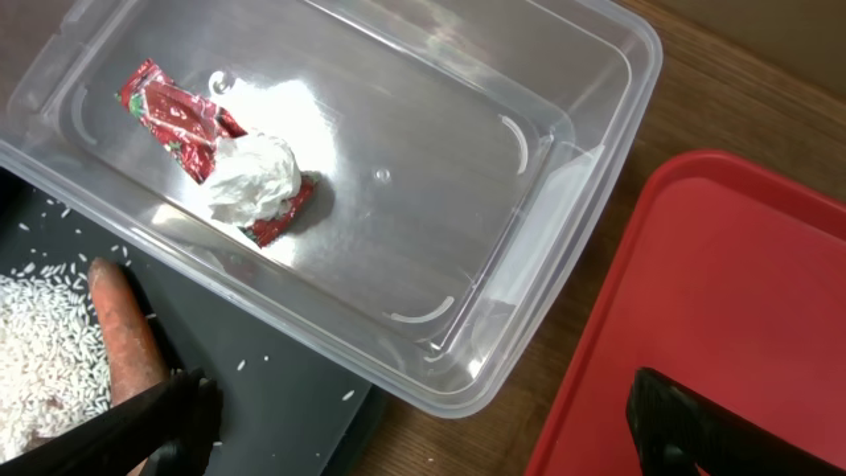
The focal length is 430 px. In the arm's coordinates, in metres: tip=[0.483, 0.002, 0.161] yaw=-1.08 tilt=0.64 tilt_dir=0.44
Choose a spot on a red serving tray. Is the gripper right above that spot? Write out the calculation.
Red serving tray: at (721, 308)
Where the gripper would land: (410, 344)
Offset right in the picture ≈ 0.197 m
Offset up in the picture ≈ 0.023 m
Picture right, in the arm's axes = (cos(yaw), sin(yaw)) = (cos(-1.08), sin(-1.08)) = (0.471, -0.882)
Picture up, in the arm's axes = (-sin(yaw), cos(yaw)) = (0.882, 0.471)
Move = offset right * picture right + offset up * picture up = 0.197 * (0.471, -0.882) + 0.023 * (0.882, 0.471) = (0.113, -0.163) m
Goal = tip + move = (0.483, 0.002) + (0.113, -0.163) = (0.596, -0.161) m
Length of the move = sqrt(0.113^2 + (-0.163)^2) = 0.198 m
Lined up (within 0.02 m)? 0.198 >= 0.02, so no
